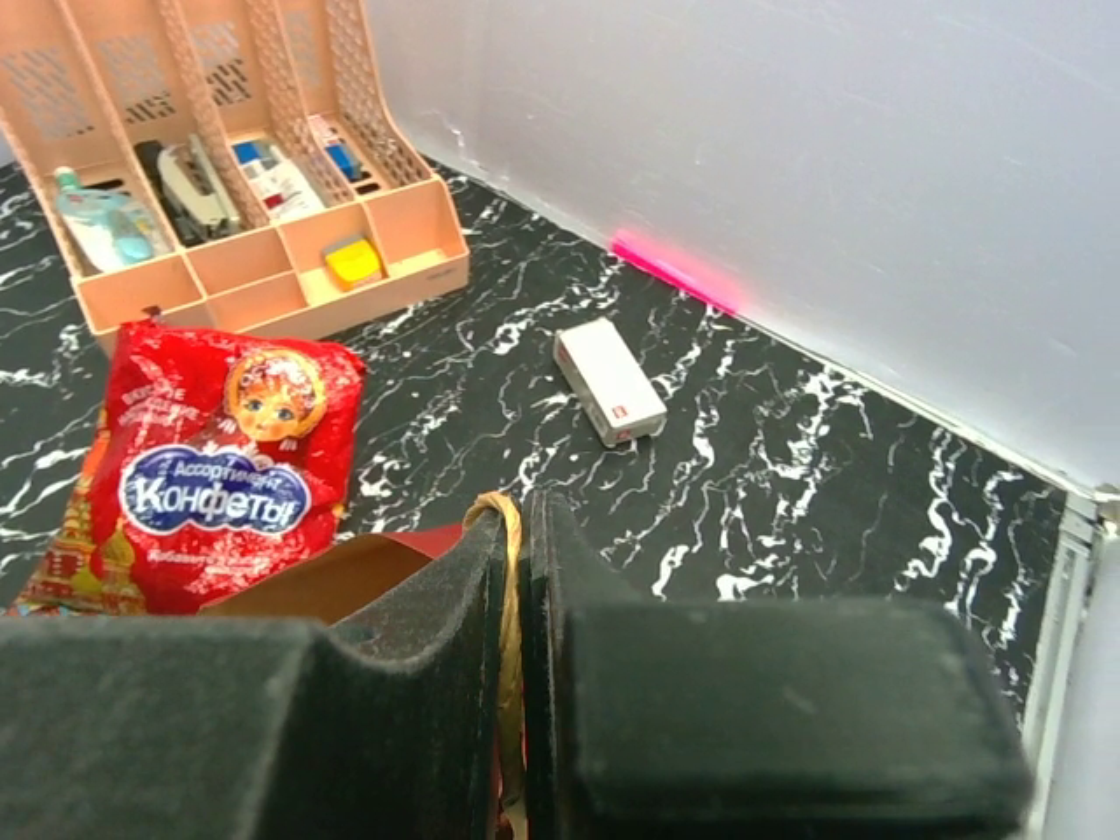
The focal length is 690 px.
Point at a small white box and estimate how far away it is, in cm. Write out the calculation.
Pixel: (623, 406)
Edge pixels: (577, 327), (640, 435)
Size in pixels = sqrt((640 - 577)**2 + (435 - 327)**2) = 125 px
Physical size ~ 11.9 cm
Depth = focal length * physical size / size in pixels = 690 * 11.9 / 125 = 65.7 cm
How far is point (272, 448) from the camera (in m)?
0.473
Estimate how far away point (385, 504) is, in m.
0.555
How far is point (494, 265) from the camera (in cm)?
73.0
